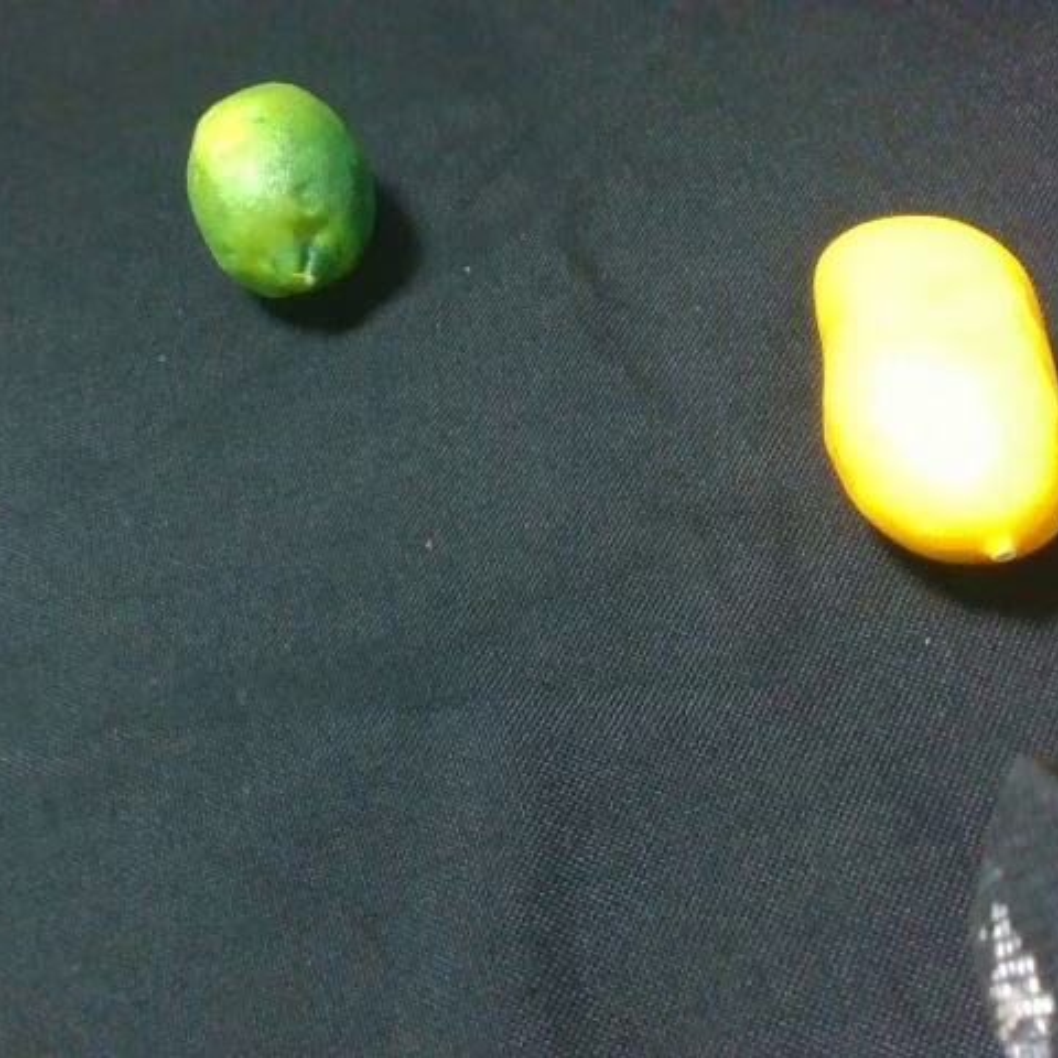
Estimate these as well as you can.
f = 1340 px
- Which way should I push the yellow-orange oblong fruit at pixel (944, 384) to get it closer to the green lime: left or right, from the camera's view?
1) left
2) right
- 1) left
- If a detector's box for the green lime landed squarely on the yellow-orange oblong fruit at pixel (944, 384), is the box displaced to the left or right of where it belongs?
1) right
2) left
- 1) right
